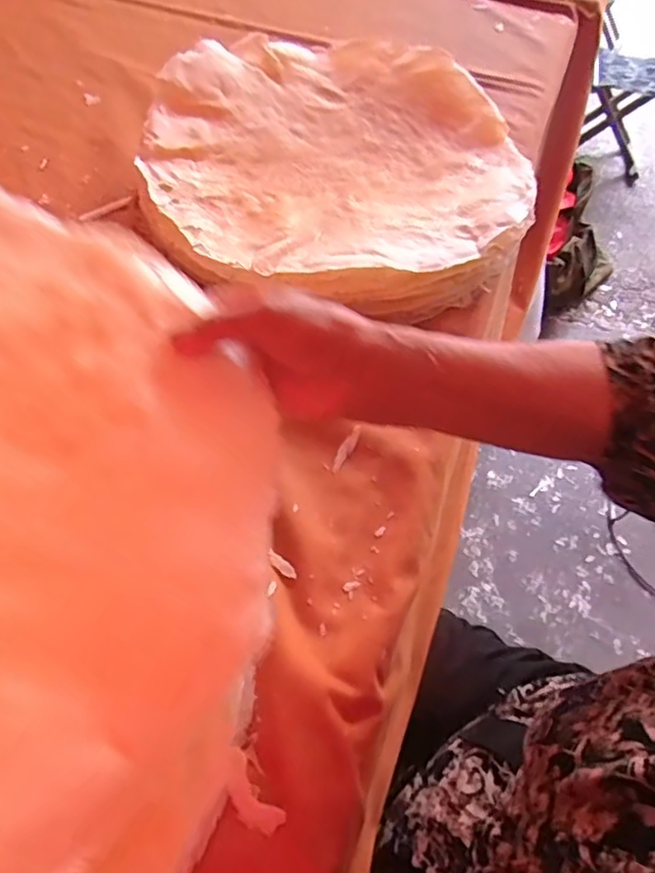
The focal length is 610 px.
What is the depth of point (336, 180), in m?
0.543
